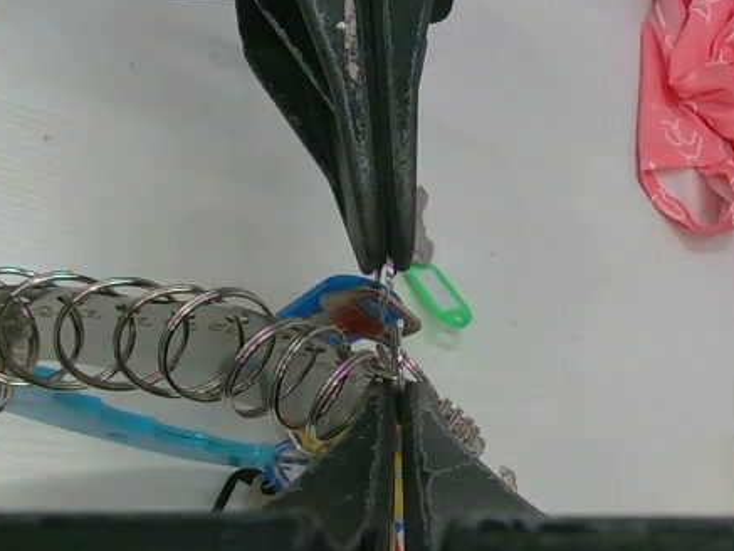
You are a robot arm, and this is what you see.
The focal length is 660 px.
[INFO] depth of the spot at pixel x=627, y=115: 20.3 in
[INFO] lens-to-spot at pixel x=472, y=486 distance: 3.3 in
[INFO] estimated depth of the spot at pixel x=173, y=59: 13.2 in
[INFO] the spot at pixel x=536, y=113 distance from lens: 18.1 in
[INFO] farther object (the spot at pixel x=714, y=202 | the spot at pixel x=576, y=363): The spot at pixel x=714, y=202
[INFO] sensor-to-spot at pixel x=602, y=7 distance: 22.2 in
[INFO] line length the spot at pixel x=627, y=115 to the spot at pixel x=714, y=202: 3.9 in
